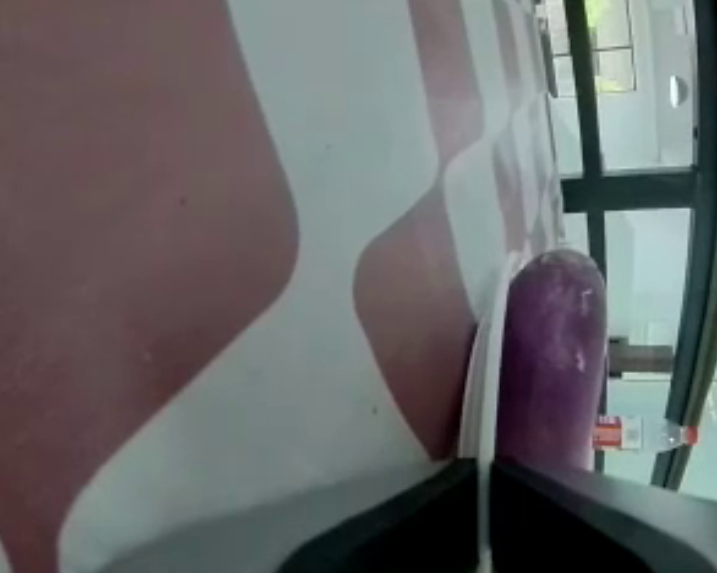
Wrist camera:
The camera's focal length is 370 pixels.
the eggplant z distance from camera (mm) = 119
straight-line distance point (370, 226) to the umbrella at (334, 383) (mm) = Not in this picture
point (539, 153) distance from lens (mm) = 317
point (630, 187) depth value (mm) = 476
